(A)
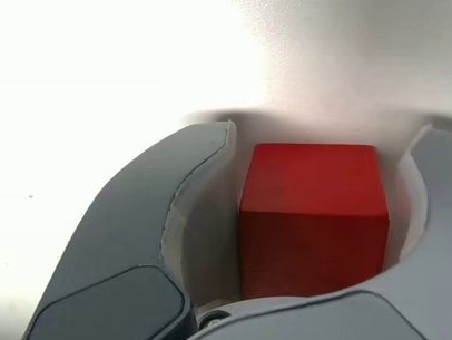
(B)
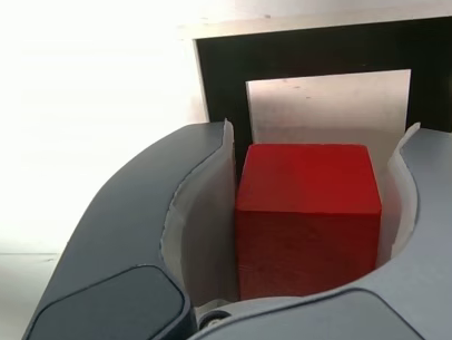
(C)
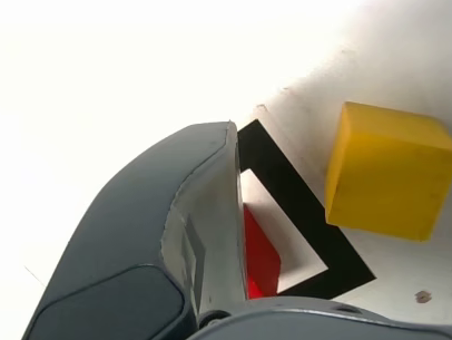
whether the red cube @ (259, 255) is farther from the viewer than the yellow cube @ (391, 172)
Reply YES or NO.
YES
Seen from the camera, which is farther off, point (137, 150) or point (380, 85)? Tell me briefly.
That's point (137, 150).
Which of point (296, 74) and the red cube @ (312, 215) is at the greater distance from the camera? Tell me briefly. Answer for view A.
Point (296, 74), I'd say.
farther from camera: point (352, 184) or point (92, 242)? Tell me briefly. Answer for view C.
Point (352, 184) is more distant.
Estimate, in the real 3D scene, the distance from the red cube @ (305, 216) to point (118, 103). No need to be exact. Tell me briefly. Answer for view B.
About 103 mm apart.
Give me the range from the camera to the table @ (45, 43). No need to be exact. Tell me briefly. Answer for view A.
145 mm or so.
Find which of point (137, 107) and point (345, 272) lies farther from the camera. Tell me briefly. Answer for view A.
My answer is point (137, 107).
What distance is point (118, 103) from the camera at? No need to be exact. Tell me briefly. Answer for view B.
Point (118, 103) sits about 182 mm away.
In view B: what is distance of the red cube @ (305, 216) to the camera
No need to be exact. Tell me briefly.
The red cube @ (305, 216) sits about 115 mm away.
